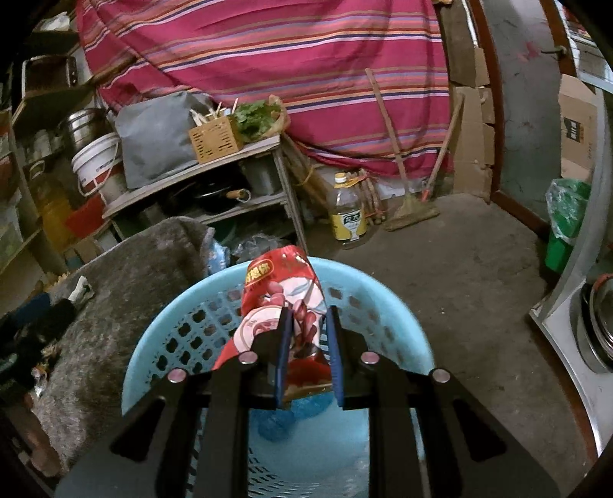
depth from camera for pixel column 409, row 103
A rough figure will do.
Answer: 97 cm
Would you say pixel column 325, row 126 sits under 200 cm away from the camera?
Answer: yes
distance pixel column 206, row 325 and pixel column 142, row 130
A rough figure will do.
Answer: 84 cm
